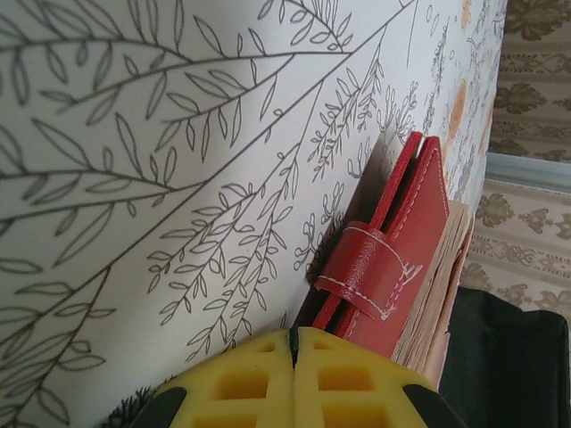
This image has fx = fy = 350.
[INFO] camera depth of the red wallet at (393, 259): 10.0 cm
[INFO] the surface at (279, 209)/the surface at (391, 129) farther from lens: the surface at (391, 129)
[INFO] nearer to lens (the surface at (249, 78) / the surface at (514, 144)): the surface at (249, 78)
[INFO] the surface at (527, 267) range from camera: 58.7 cm
